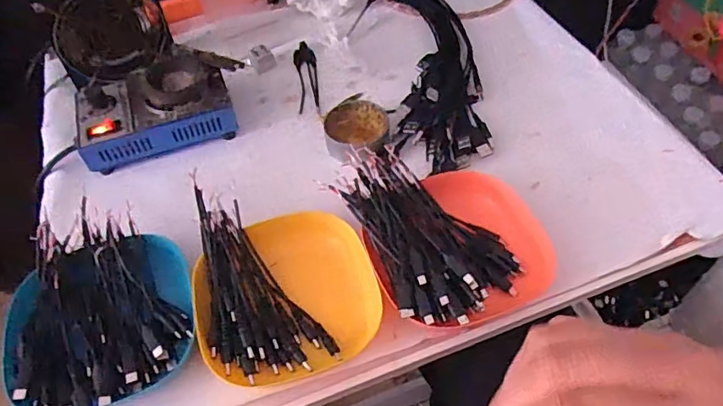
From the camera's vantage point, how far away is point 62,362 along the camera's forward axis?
40.4cm

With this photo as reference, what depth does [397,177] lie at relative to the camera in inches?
18.62

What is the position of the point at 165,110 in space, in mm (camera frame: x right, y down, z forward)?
(-193, -91, 537)

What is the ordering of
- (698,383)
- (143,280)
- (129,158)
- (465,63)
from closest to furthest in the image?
(698,383) → (143,280) → (129,158) → (465,63)

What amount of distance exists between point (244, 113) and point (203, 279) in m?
0.230

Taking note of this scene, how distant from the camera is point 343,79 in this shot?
610 millimetres

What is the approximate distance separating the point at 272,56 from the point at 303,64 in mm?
37

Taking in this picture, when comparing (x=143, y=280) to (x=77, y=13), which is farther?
(x=77, y=13)

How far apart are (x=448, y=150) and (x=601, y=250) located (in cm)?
16.4

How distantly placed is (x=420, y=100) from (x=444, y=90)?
27 millimetres

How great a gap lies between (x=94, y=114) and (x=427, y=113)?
0.332m

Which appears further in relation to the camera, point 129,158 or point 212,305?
point 129,158

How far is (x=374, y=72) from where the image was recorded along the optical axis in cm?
61.5

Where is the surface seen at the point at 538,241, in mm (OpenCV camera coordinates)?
(144, 31, 443)

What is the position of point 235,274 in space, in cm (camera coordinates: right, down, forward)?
(-10.0, 5.7, 43.6)

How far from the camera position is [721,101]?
0.990 m

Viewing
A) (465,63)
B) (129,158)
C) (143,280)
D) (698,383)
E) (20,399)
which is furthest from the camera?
(465,63)

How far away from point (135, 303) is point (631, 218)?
0.423 meters

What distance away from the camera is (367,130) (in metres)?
0.550

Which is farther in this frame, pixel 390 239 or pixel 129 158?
pixel 129 158

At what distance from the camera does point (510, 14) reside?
67.1 cm

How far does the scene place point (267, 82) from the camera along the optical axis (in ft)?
2.072

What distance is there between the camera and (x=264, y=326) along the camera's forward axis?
41.5cm
